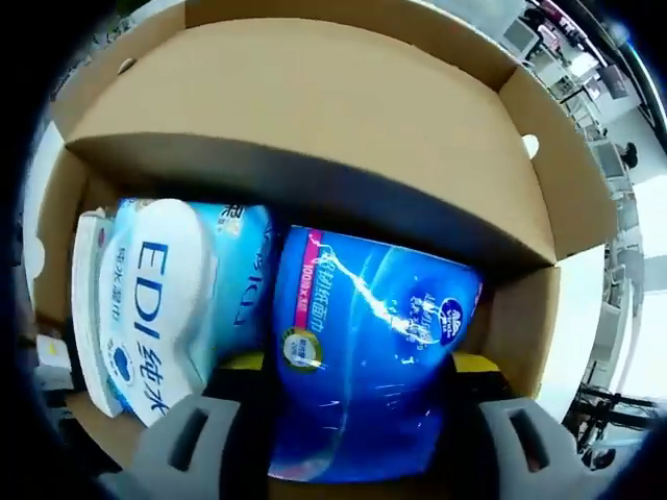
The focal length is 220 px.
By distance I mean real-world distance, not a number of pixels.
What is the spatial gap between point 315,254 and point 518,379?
10.3cm

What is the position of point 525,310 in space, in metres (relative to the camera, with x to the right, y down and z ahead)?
(0.080, 0.026, 0.073)

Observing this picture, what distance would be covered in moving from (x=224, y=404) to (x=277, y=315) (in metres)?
0.039

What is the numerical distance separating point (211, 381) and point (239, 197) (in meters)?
0.075

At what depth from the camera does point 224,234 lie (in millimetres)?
68

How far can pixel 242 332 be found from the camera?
7.6 centimetres

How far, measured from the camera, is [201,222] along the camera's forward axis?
65 millimetres

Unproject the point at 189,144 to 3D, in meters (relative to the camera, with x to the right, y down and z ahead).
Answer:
(-0.050, -0.034, 0.048)

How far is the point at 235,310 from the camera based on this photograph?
0.071 metres

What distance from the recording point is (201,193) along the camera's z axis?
80 mm

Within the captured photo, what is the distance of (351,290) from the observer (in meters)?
0.069

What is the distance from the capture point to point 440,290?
73 millimetres

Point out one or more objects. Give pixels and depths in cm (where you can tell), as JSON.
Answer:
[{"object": "wipes pack", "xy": [157, 302]}, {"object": "lid", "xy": [313, 115]}, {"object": "dark-blue soft pack", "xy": [365, 344], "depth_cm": 7.1}]

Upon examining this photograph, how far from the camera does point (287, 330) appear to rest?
0.234 ft
